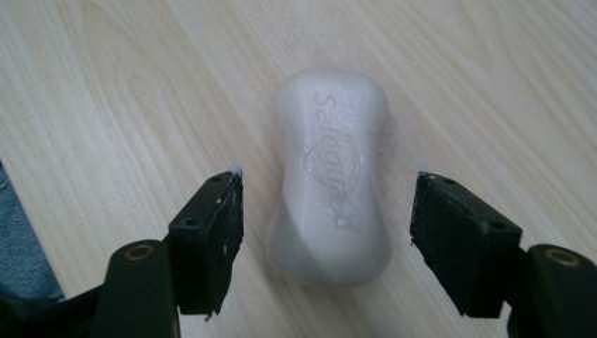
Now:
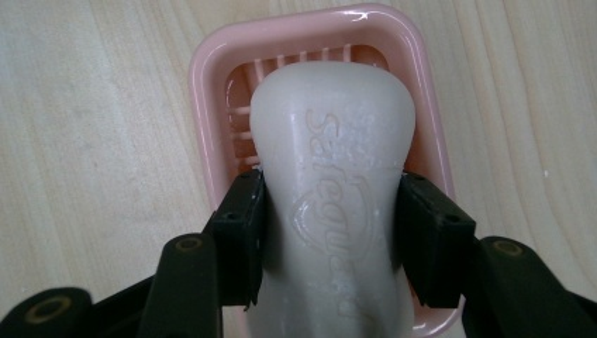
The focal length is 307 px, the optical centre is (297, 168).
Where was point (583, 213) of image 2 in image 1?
out of view
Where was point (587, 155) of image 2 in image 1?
out of view
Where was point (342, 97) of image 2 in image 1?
moved
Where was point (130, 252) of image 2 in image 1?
out of view
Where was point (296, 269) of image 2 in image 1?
moved
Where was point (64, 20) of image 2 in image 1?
out of view
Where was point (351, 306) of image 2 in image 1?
moved
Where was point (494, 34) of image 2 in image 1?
out of view
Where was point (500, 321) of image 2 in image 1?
on the gripper
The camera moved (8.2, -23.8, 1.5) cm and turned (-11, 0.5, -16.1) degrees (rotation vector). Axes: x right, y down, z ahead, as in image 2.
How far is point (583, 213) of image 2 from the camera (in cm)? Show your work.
Same point in image 1: out of view, so can't triangulate
Estimated depth ≈ 15.0 cm
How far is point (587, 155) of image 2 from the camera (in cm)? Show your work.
Same point in image 1: out of view, so can't triangulate
Estimated depth ≈ 15.0 cm
